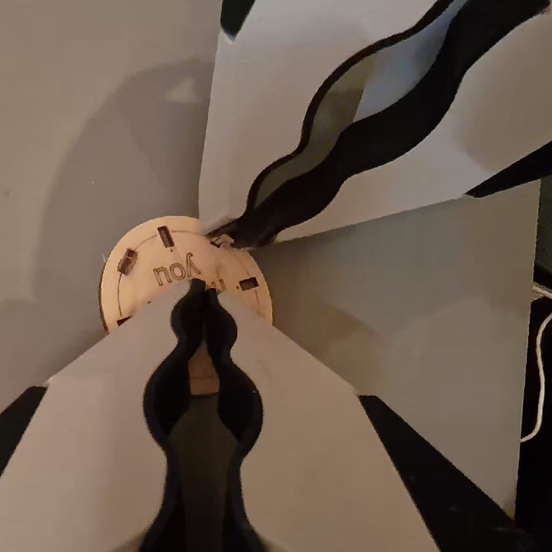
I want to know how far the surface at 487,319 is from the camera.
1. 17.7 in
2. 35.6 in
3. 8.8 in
3
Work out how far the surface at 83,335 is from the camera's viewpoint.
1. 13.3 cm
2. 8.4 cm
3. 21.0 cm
1
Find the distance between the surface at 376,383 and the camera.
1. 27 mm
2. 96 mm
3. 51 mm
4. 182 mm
4
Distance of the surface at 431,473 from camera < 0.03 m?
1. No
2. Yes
1
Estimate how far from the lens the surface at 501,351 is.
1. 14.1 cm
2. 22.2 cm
2
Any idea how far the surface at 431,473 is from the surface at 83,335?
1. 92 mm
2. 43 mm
1
